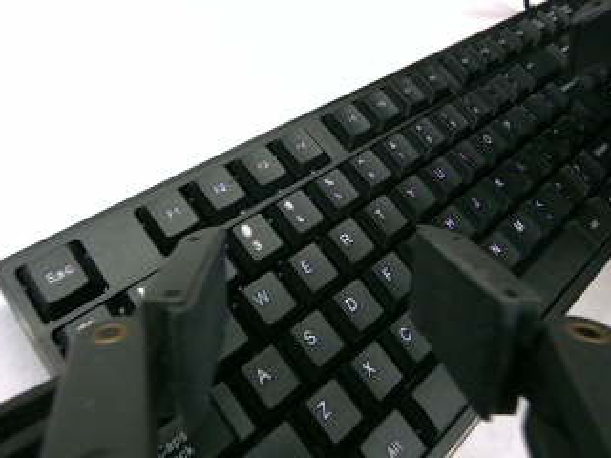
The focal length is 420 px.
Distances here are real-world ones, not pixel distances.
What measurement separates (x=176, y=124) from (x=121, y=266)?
7.7 centimetres

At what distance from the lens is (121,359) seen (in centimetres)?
6.0

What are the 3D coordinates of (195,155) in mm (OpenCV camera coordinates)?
(-46, -31, 172)

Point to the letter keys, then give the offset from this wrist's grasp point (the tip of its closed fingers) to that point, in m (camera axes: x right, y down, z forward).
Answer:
(321,260), offset (0.001, 0.003, 0.027)

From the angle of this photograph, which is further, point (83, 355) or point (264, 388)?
point (264, 388)

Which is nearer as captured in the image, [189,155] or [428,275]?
[428,275]

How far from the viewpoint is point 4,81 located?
0.163m

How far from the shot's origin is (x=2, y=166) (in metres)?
0.146

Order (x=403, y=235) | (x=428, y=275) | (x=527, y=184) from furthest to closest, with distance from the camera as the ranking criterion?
(x=527, y=184), (x=403, y=235), (x=428, y=275)

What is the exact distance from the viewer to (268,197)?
0.493 feet

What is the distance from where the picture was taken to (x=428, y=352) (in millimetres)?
140

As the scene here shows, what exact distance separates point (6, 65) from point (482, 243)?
0.208 metres

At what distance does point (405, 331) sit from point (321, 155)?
0.071 meters

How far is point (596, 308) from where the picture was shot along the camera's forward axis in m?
0.193

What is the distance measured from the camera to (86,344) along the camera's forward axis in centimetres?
6.3

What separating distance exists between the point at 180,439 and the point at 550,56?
26.7 centimetres

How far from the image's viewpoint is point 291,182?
15.5 centimetres

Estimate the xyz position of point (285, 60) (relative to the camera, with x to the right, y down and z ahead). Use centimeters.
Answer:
(-1.1, -8.7, 21.4)
